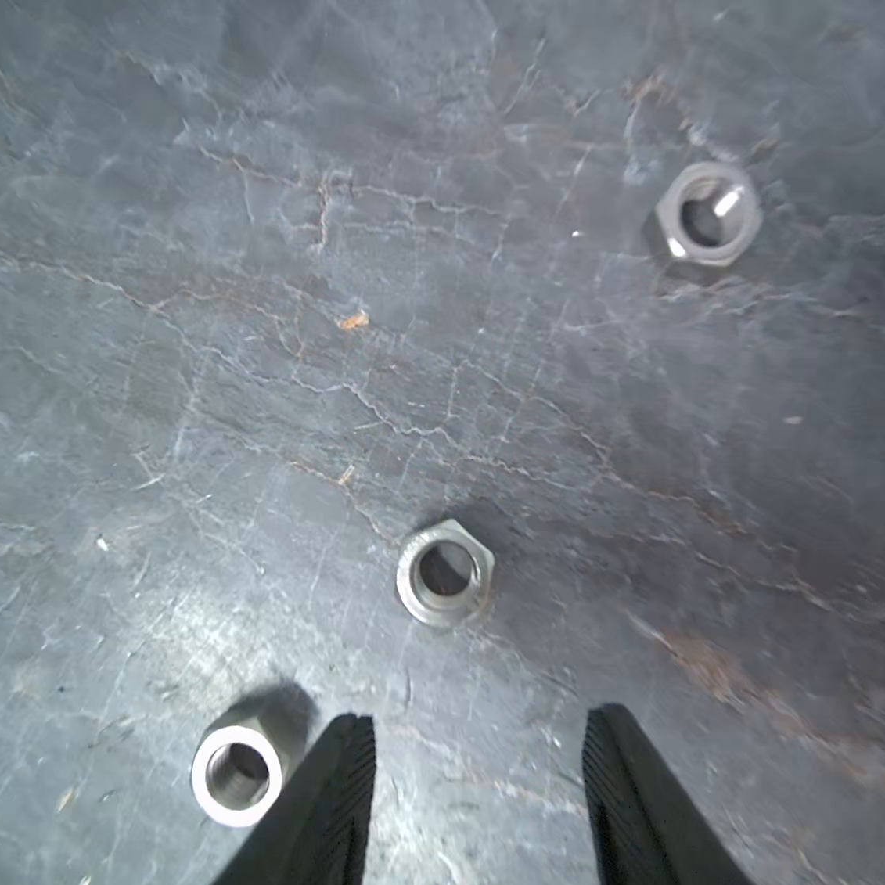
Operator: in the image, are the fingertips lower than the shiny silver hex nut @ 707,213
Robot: Yes.
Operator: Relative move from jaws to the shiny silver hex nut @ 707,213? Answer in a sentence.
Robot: Move 5.6cm to the right, 8.1cm up and 8.4cm forward.
